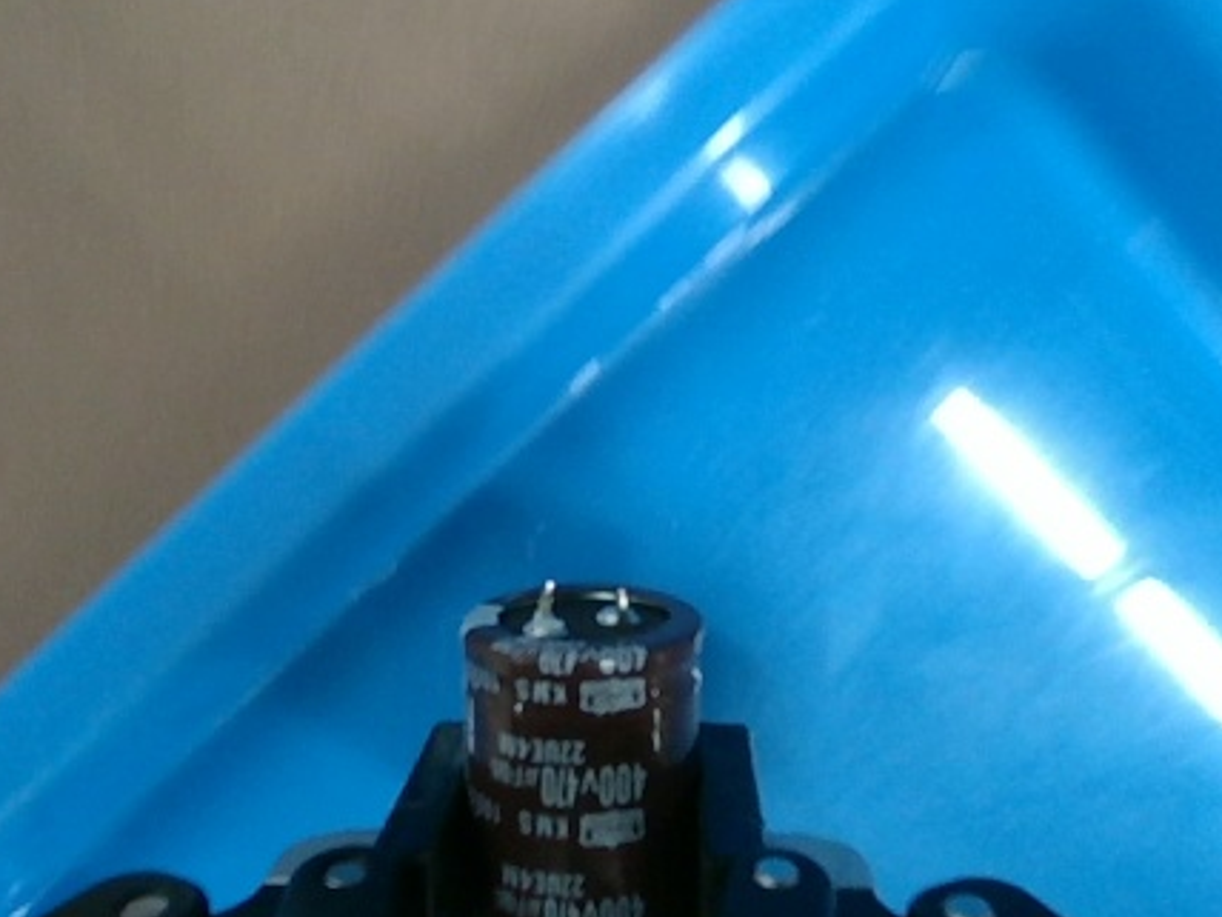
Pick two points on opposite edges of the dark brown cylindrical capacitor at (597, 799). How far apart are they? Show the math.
Real size ~ 2.7 cm
Opposite edges: (469, 799), (692, 799)
Size in pixels = 692 - 469 = 223 px
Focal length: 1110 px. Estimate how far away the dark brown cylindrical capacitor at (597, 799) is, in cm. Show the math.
Depth = focal length * real size / size in pixels = 1110 * 2.7 / 223 = 13.4 cm
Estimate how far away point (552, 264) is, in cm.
13.2
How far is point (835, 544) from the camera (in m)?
0.17
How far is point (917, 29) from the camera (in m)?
0.14
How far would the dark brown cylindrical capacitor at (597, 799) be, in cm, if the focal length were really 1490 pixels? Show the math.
Depth = focal length * real size / size in pixels = 1490 * 2.7 / 223 = 18.0 cm
